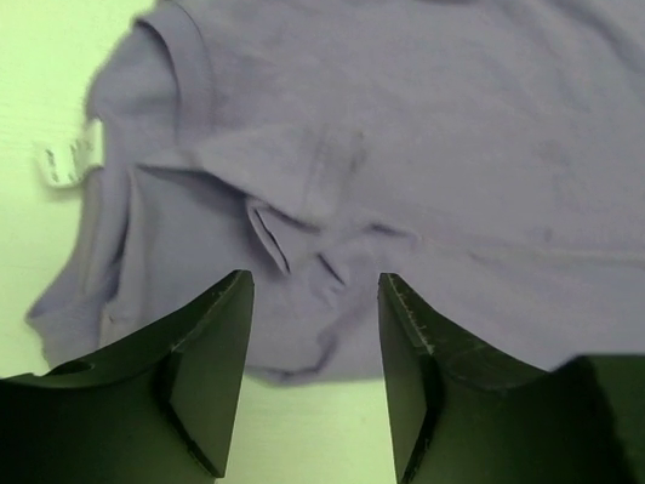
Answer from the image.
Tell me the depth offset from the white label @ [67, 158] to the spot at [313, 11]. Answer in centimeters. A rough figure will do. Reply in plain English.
The spot at [313, 11] is farther from the camera than the white label @ [67, 158] by 4 cm.
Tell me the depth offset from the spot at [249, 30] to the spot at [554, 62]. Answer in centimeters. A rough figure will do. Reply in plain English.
The spot at [554, 62] is farther from the camera than the spot at [249, 30] by 6 cm.
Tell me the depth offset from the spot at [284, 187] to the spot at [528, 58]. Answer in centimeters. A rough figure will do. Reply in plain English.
The spot at [528, 58] is farther from the camera than the spot at [284, 187] by 7 cm.
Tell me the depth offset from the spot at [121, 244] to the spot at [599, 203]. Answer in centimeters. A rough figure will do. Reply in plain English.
The spot at [599, 203] is farther from the camera than the spot at [121, 244] by 9 cm.
